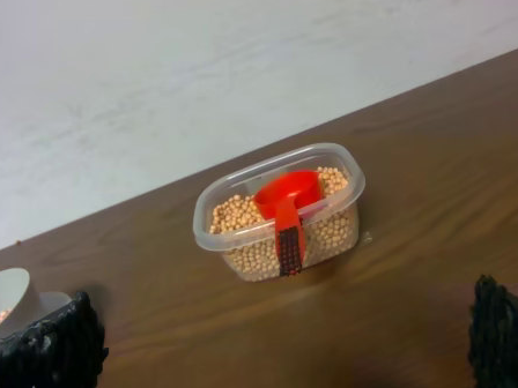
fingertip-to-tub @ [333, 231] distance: 23.8 cm
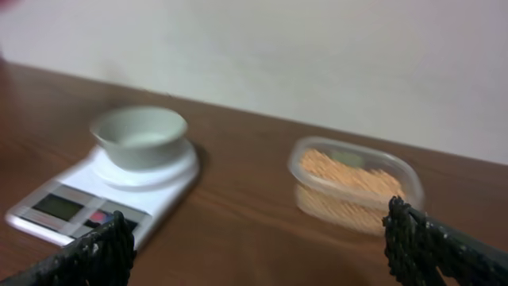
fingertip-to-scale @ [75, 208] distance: 29.6 cm
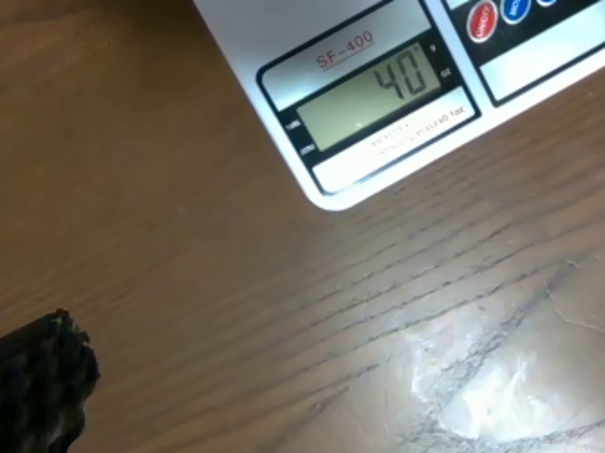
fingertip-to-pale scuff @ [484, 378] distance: 17.0 cm
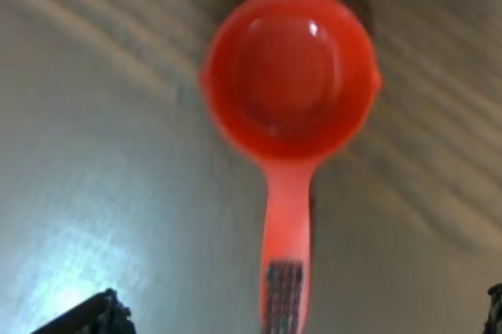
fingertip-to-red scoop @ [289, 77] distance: 12.8 cm
